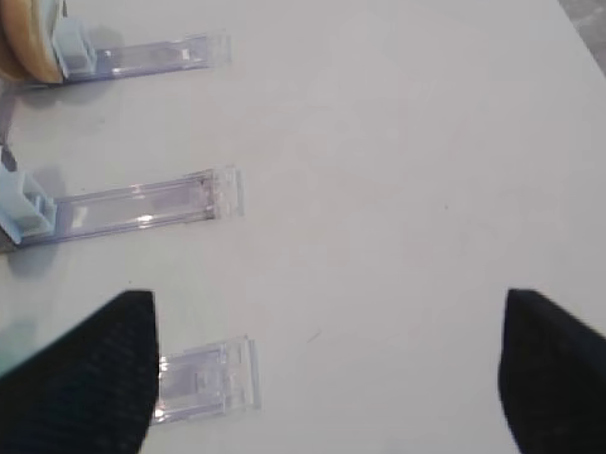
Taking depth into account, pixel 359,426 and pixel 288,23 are 33.4 cm apart.
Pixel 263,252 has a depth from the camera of 37.8 cm.
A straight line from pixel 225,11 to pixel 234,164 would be 17.5 cm long.
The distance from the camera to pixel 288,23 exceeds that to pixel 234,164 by 8.5 cm.
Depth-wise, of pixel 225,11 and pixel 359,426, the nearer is pixel 359,426.
